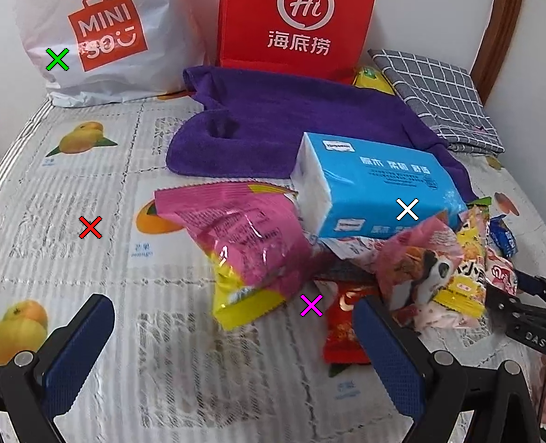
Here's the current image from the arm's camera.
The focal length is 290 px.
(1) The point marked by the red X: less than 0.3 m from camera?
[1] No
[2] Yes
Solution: 2
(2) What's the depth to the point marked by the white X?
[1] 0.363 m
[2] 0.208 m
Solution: 2
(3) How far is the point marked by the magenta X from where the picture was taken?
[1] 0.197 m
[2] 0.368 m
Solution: 1
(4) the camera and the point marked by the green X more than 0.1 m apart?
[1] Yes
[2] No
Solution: 1
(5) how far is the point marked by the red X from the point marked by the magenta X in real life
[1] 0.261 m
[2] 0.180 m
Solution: 2
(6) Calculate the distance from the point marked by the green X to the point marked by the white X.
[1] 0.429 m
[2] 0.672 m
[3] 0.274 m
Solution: 1
